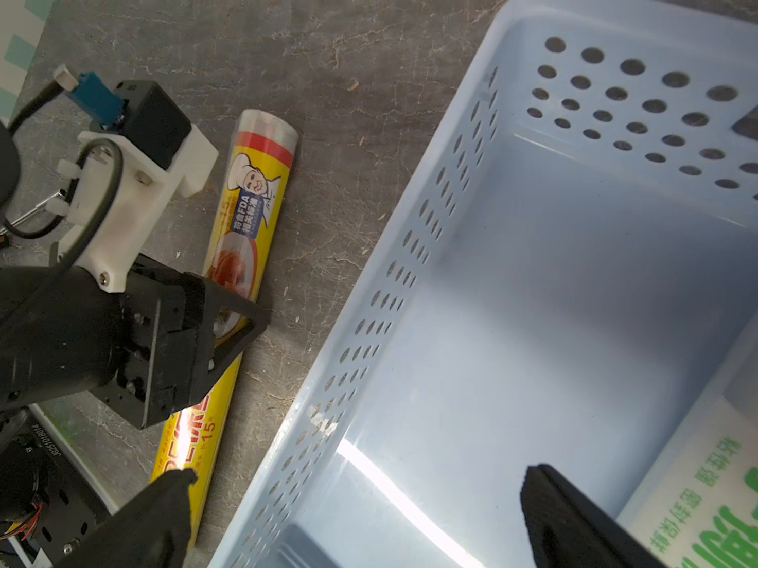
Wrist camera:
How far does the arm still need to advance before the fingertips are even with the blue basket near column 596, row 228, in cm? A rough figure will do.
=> It's 13 centimeters.
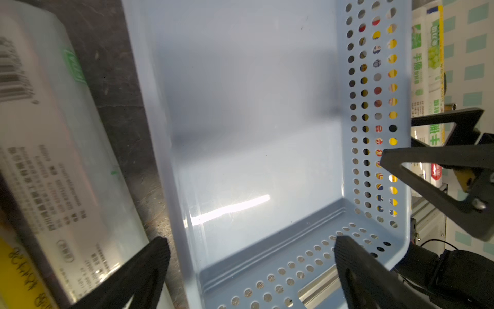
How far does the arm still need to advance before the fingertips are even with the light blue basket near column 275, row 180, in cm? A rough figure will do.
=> It's 11 centimeters.
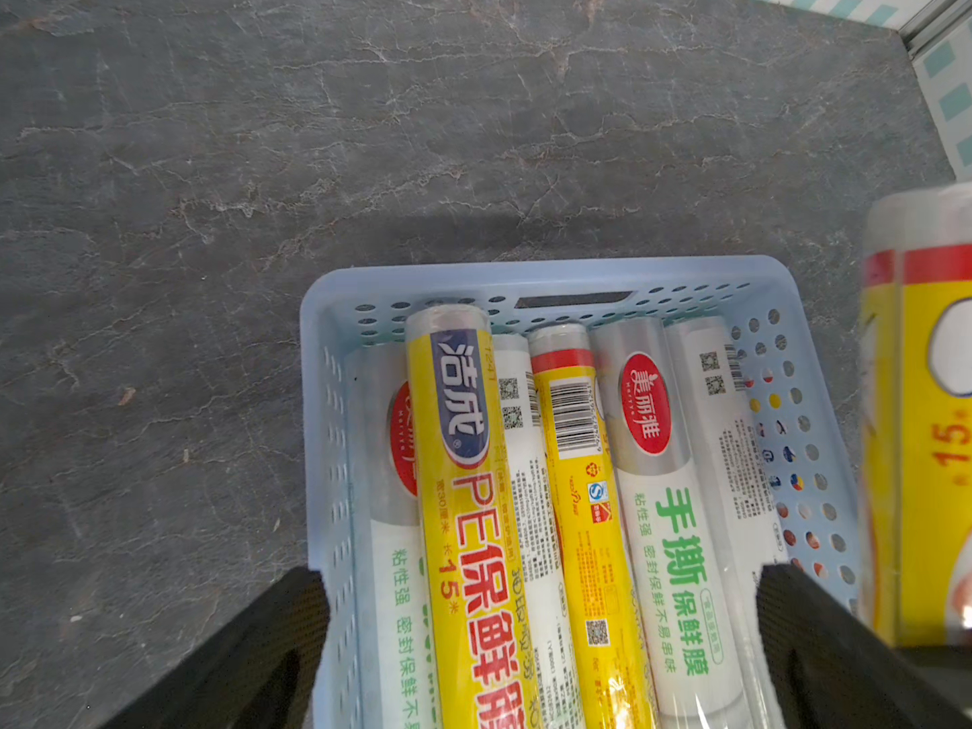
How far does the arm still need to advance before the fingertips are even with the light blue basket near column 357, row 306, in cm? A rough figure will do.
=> It's 11 centimeters.
